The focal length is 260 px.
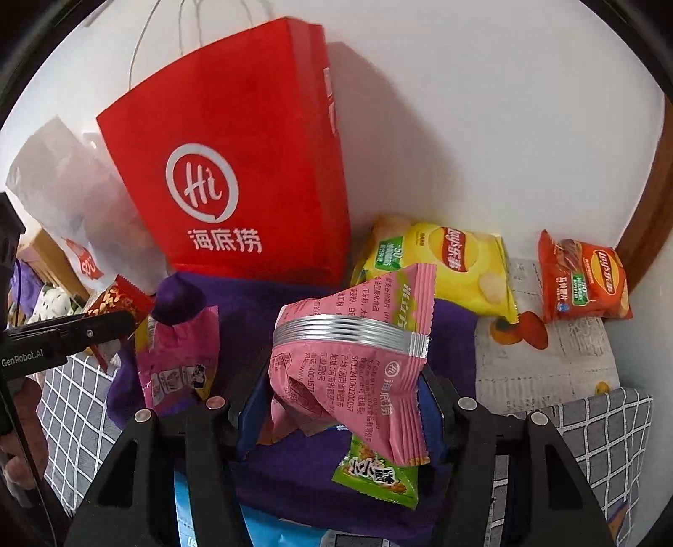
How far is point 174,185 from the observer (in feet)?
0.649

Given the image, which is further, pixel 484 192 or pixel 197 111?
pixel 484 192

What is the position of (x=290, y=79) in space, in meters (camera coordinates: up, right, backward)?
(0.126, -0.031, -0.119)

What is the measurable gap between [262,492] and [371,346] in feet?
0.571

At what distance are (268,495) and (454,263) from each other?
0.920 ft

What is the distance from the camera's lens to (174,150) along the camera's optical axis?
0.168m

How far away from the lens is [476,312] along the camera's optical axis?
0.243 metres

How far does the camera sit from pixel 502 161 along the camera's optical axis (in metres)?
0.226

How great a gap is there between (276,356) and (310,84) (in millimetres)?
172

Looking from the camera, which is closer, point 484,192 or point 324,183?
point 324,183

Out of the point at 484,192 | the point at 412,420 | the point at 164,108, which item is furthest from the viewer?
the point at 484,192

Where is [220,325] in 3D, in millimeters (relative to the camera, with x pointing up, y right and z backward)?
(-45, -139, -274)

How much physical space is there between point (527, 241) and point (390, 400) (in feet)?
1.111

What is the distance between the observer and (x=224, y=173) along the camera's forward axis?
0.183 meters

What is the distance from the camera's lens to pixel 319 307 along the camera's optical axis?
0.323 feet

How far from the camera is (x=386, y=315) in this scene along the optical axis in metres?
0.090

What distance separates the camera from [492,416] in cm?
6.6

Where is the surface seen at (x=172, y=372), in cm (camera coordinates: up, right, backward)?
(-7.4, -14.7, -18.2)

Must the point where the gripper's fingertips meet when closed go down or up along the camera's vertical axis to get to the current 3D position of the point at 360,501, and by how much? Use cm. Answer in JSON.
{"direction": "down", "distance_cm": 12.8}

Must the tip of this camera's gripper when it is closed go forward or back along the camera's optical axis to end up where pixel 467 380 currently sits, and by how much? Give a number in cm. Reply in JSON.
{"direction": "forward", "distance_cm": 5.9}

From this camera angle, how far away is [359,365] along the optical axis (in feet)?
0.269

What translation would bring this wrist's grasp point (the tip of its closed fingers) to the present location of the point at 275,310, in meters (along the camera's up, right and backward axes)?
(0.010, -0.073, -0.147)

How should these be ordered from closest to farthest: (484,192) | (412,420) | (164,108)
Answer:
(412,420), (164,108), (484,192)

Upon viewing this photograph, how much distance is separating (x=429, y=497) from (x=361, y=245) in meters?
0.289

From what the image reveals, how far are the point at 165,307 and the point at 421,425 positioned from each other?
29.6 cm

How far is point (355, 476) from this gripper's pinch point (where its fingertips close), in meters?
0.103

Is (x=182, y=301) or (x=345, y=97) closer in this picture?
(x=345, y=97)
